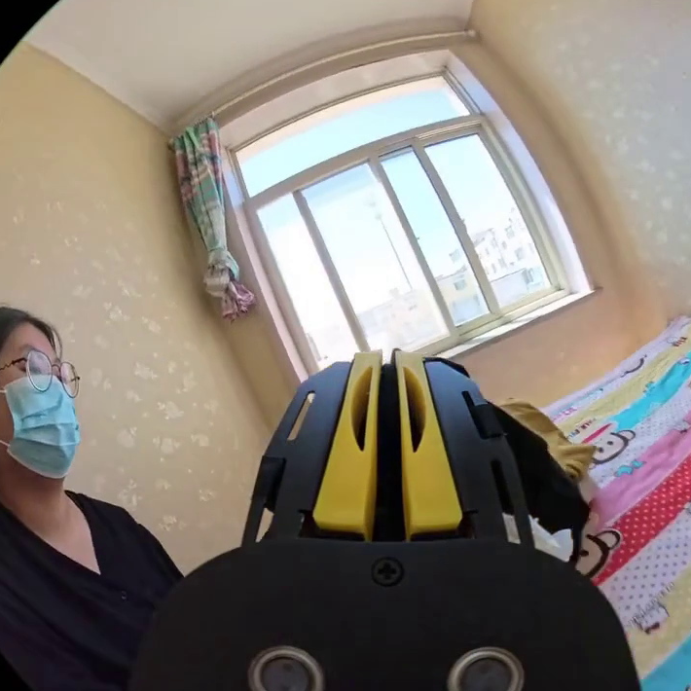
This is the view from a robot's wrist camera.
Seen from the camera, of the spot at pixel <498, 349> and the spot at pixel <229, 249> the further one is the spot at pixel <229, 249>.
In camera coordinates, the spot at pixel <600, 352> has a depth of 111 centimetres.
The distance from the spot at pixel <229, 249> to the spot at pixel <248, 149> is 87 centimetres.
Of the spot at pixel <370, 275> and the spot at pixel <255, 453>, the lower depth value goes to the spot at pixel <255, 453>.
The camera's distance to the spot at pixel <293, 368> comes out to 151 centimetres.
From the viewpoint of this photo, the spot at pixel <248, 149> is 168 centimetres away.
